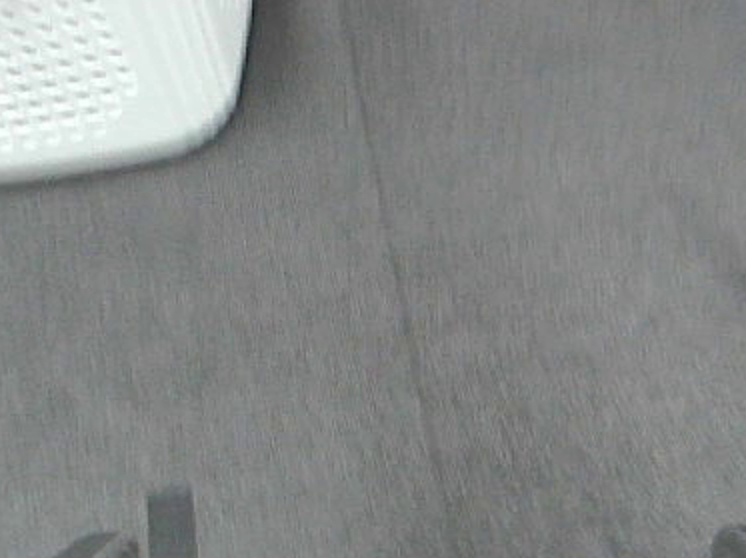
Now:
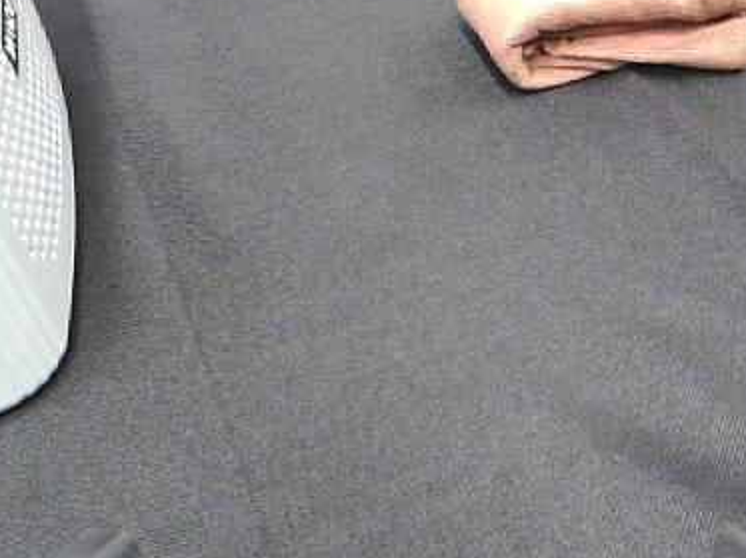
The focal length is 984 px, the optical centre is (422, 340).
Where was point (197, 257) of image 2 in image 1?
[373, 20]
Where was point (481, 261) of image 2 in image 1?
[671, 86]
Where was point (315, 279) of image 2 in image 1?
[492, 70]
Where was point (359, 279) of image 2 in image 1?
[538, 80]
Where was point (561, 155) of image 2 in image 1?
out of view
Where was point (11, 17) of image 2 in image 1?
out of view
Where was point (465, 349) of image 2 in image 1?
[636, 179]
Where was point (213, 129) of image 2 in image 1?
out of view
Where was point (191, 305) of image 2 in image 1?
[361, 72]
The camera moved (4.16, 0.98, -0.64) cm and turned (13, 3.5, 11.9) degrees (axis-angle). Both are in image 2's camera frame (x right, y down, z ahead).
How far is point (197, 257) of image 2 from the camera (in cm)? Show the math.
Match in image 1: (373, 20)
Lens distortion: small
Corrected for the turn = (373, 20) rotated by (-13, -3.5, -11.9) degrees = (276, 273)
Parallax in x = 276 − 197 = 79 px
Pixels from centre = 276 − 422 = -146 px
Depth = (focal length × move right − pixels from centre × move ahead) / parallax = (984 × 4.16 − (-146) × (-0.64)) / 79 = (4093.44 − 93.44) / 79 = 4000 / 79 = 50.6 cm
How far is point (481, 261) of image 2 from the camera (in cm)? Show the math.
Match in image 1: (671, 86)
Lens distortion: small
Corrected for the turn = (671, 86) rotated by (-13, -3.5, -11.9) degrees = (568, 278)
Parallax in x = 568 − 481 = 87 px
Pixels from centre = 568 − 422 = 146 px
Depth = (focal length × move right − pixels from centre × move ahead) / parallax = (984 × 4.16 − 146 × (-0.64)) / 87 = (4093.44 − (-93.44)) / 87 = 4186.88 / 87 = 48.1 cm
